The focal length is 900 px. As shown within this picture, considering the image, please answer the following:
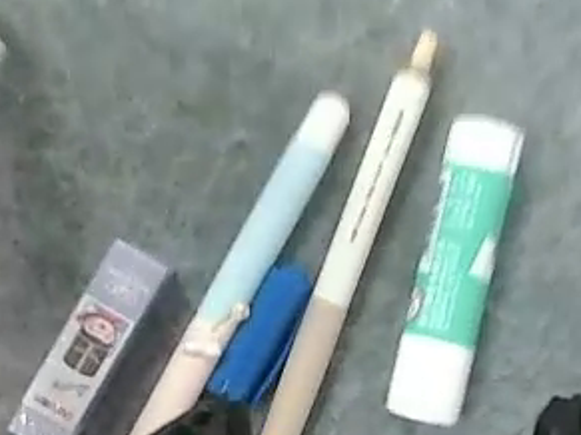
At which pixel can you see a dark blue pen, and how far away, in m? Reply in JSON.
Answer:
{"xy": [262, 336], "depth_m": 0.238}

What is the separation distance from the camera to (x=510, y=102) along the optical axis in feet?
0.825

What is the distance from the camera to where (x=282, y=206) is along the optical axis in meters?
0.241

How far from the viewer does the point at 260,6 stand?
255 millimetres

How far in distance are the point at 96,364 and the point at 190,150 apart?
0.064m

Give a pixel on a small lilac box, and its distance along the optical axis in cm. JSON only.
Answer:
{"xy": [90, 344], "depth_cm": 23.5}

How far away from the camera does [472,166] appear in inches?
9.23

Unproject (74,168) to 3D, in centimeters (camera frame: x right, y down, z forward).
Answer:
(-5.9, -1.3, 25.4)

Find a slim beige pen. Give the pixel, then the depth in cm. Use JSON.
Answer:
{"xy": [356, 234], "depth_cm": 24.0}

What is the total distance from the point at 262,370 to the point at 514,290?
7.3 centimetres

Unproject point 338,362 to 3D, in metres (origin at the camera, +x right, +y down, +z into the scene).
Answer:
(0.013, 0.040, 0.248)

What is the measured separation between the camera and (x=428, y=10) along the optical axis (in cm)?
25.4

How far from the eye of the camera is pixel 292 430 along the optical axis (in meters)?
0.241

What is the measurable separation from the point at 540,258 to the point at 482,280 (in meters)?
0.025

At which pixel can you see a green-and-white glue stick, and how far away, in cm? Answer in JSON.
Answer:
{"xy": [456, 262], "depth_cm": 23.2}

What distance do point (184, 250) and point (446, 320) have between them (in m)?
0.075

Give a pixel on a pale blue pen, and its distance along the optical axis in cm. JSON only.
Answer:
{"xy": [276, 202], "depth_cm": 24.1}

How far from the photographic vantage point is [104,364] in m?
0.235

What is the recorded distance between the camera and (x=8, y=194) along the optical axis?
0.832ft
